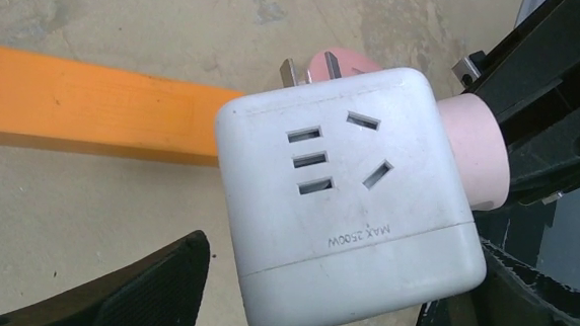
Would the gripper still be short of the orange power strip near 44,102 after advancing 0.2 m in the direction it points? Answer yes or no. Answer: no
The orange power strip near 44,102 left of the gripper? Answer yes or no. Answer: yes
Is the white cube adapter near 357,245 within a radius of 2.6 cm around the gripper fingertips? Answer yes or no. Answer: no
